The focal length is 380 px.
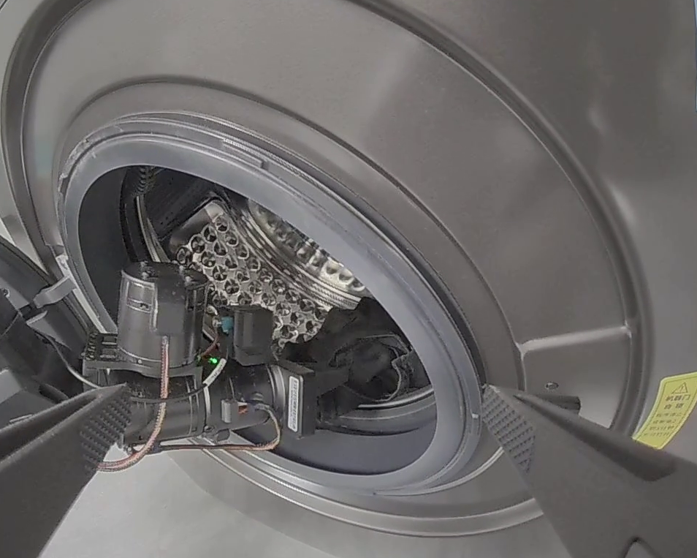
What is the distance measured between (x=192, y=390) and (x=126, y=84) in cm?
19.2

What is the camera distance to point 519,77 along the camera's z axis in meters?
0.085

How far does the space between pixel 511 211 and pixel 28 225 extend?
38.8cm

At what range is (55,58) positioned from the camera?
14.2 centimetres

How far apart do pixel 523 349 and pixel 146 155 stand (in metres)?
0.187

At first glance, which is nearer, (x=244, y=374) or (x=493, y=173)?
(x=493, y=173)

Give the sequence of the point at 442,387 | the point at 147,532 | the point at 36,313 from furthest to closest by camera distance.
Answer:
the point at 147,532 → the point at 36,313 → the point at 442,387

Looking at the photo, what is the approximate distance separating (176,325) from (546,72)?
0.223m

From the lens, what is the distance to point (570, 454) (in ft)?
0.241

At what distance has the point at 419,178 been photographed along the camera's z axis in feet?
0.398

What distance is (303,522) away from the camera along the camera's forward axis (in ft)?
1.455

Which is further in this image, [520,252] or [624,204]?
[520,252]

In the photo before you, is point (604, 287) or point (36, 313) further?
point (36, 313)

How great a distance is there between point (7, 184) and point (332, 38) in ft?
1.093

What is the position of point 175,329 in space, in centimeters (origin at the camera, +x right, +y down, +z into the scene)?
(-10.4, 3.4, 22.0)

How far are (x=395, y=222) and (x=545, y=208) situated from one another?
51 millimetres

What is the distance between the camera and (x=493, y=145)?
4.01 inches

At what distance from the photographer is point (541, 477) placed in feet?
0.275

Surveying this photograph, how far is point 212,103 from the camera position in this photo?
13.1cm

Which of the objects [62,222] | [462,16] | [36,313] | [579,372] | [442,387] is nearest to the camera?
[462,16]

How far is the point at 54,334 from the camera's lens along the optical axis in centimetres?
30.0

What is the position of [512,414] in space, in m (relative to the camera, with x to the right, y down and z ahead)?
(0.042, 0.035, 0.095)

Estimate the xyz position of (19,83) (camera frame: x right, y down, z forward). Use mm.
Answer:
(-206, -114, 162)
